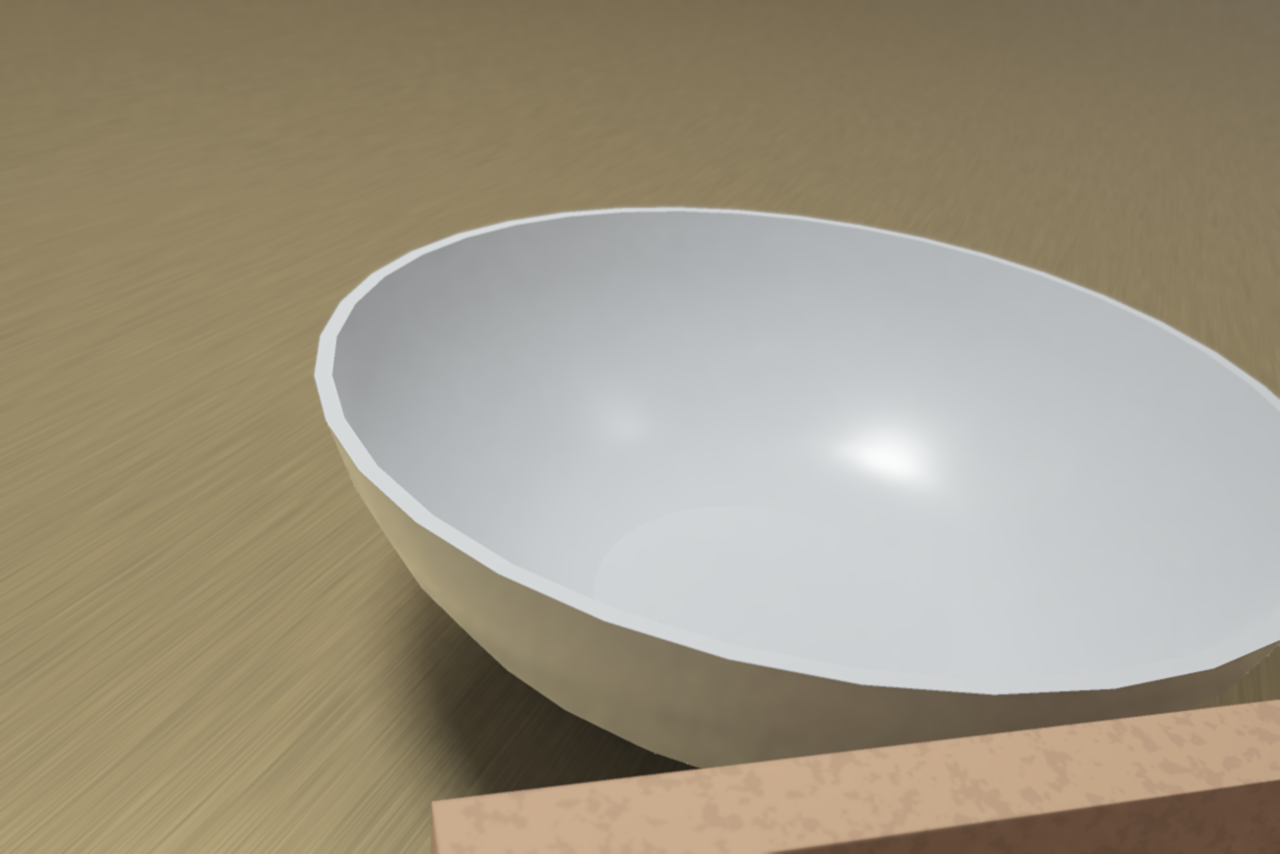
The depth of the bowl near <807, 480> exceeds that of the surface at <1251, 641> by 14.0 cm.
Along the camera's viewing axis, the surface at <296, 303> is 38.2 cm out.
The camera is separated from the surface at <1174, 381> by 25.8 cm.
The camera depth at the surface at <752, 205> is 53.3 cm.
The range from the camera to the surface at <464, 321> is 26.9 cm.
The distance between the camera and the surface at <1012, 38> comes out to 110.6 cm.
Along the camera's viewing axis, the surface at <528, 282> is 28.6 cm out.
